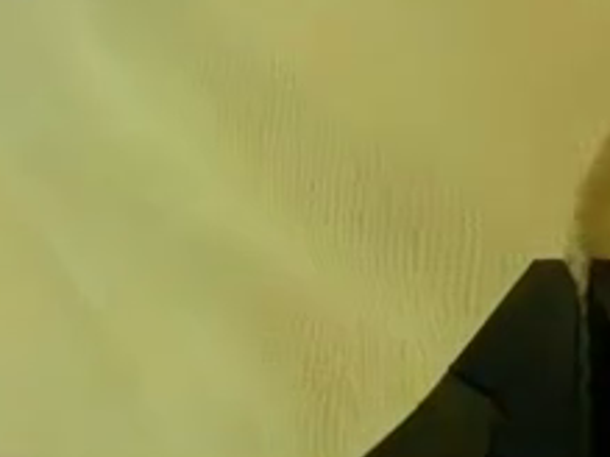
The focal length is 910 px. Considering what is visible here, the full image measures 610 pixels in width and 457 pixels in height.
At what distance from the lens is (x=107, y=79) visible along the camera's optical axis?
215 mm

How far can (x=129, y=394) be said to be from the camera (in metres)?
0.213

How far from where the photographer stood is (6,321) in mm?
256

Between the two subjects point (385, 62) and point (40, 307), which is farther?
point (40, 307)

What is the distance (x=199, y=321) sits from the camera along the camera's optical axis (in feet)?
0.633

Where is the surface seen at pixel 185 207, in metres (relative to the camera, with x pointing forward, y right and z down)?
(0.193, -0.023, -0.005)

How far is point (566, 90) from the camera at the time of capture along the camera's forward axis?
0.124 meters

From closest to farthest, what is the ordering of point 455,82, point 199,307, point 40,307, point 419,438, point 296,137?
point 419,438 → point 455,82 → point 296,137 → point 199,307 → point 40,307

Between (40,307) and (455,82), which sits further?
(40,307)

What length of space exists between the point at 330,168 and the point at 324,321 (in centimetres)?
2.7

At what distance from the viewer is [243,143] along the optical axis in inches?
6.99

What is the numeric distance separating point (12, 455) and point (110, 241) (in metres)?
0.069

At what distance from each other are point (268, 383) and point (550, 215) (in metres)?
0.071

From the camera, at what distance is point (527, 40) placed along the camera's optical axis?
0.130 metres

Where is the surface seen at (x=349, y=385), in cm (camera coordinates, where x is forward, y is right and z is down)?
(15.8, 0.8, 2.7)

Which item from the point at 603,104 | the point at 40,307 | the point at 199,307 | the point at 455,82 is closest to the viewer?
the point at 603,104

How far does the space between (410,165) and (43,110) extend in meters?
0.123

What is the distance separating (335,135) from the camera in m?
0.160

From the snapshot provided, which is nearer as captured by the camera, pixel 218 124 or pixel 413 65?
pixel 413 65

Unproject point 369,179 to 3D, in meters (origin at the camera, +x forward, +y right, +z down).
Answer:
(0.154, 0.011, -0.008)

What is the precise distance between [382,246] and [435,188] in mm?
14

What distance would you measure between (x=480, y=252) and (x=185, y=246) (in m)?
0.077

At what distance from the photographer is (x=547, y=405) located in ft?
0.227
